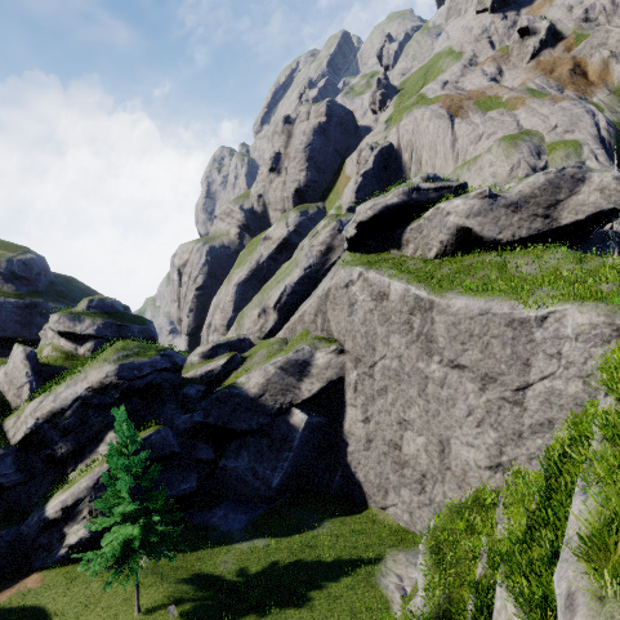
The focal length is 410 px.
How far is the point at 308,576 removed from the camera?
76.9 ft

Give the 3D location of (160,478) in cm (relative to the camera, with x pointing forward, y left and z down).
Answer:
(2789, 1023, 1153)

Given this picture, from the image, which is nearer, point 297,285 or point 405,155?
point 297,285

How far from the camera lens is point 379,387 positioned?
28646 millimetres

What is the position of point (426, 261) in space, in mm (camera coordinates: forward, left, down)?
(29739, -8283, -3514)

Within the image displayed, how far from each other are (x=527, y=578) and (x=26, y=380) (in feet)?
107

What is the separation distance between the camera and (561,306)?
60.7ft

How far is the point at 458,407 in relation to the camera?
2245 centimetres

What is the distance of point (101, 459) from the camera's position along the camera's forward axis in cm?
2668

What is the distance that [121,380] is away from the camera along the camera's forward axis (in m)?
26.2

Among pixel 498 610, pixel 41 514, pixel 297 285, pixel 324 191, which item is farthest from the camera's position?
pixel 324 191

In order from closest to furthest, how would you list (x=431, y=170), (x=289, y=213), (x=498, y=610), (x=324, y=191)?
1. (x=498, y=610)
2. (x=431, y=170)
3. (x=289, y=213)
4. (x=324, y=191)

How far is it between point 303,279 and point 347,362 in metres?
15.0

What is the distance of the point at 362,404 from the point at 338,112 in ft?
198

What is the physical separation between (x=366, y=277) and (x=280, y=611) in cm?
2024

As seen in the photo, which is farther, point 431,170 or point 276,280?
point 431,170

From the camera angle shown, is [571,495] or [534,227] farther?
[534,227]

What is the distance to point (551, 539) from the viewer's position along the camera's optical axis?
1189 cm

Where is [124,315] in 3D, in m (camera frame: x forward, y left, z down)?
(39.22, 17.84, 0.48)

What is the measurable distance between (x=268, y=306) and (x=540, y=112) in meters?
36.7

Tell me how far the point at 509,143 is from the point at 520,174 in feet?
13.1

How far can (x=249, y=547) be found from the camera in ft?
87.5

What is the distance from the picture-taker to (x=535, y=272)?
78.6 feet
